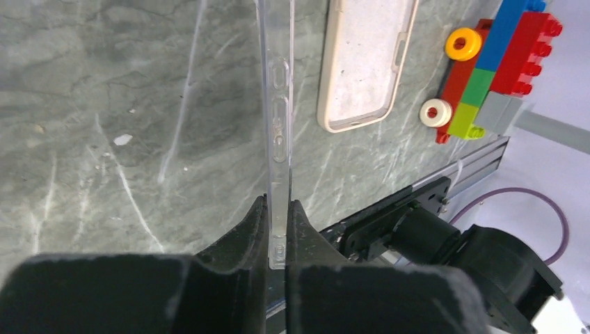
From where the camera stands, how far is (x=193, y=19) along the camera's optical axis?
0.145m

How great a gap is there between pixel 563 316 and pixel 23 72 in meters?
0.413

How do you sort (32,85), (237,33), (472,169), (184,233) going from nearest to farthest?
(32,85) → (237,33) → (184,233) → (472,169)

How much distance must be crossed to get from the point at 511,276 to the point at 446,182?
0.165m

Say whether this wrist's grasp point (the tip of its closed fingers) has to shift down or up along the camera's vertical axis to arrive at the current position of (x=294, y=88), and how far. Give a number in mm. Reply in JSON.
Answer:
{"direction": "up", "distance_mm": 70}

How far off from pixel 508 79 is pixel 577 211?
361 mm

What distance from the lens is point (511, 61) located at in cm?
25.0

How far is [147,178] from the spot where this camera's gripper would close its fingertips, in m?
0.078

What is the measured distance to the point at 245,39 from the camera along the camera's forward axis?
16.4 centimetres

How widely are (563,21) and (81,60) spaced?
22.26 inches

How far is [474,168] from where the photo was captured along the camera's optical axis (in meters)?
0.472

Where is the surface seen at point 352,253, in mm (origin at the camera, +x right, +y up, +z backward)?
(64, -93, -328)

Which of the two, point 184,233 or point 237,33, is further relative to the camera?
point 184,233

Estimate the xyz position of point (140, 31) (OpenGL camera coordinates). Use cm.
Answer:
(-6.9, 6.2, -13.4)

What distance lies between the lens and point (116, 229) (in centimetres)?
16.8

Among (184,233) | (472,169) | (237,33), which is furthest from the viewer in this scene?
(472,169)

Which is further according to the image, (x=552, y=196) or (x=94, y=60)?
(x=552, y=196)

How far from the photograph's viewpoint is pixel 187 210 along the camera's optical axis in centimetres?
19.1

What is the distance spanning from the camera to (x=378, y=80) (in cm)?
23.7

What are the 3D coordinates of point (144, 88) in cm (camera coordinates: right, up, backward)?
(-7.3, 3.9, -14.5)

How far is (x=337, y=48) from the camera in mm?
197

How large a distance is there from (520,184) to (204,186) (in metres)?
0.557

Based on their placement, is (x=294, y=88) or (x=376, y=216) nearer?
(x=294, y=88)

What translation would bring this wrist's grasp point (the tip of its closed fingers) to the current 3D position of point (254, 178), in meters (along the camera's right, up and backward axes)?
(-0.022, 0.011, -0.063)

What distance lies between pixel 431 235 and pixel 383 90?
0.173m

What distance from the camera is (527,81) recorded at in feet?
0.845

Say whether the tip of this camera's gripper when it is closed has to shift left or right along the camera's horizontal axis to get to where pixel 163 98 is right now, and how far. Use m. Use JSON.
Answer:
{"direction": "left", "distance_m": 0.061}
